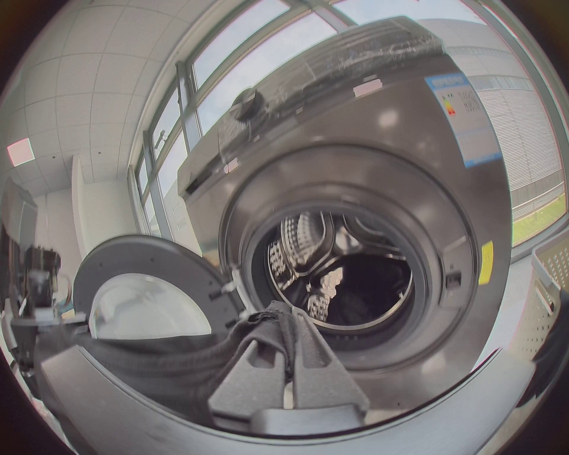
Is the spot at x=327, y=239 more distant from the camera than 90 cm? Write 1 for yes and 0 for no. 0
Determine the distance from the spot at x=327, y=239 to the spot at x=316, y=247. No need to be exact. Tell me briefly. ~6 cm
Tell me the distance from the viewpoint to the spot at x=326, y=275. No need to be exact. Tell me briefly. It's about 55 cm away.
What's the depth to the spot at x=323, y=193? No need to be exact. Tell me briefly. 19 cm or so.
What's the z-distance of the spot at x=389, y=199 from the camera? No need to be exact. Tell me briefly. Approximately 16 cm.
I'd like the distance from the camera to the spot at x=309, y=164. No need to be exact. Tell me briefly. The depth is 19 cm.
